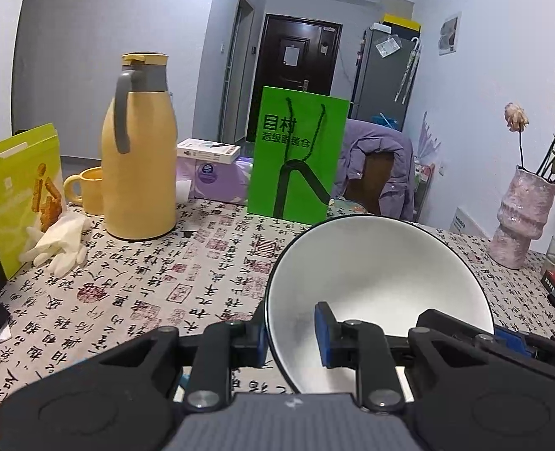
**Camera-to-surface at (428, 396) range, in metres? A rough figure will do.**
0.05

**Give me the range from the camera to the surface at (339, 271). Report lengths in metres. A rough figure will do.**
0.17

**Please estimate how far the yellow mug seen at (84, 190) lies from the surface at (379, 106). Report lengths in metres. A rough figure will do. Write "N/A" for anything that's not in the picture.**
2.99

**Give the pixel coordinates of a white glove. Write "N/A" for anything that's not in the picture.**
(58, 247)

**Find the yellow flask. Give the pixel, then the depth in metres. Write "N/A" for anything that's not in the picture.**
(138, 151), 0.45 metres

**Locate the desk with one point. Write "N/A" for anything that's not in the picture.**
(163, 288)

